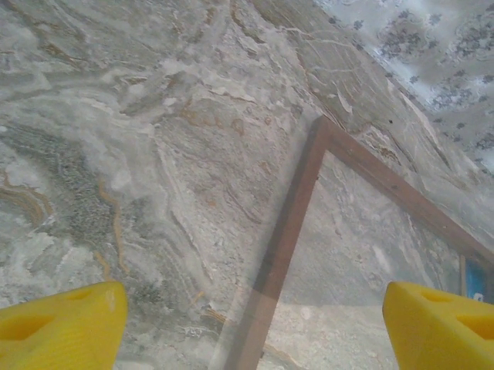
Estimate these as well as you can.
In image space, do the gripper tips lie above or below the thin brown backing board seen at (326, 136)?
Below.

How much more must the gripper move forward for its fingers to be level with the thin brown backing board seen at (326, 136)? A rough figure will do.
243 millimetres.

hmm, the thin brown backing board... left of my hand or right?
Right.

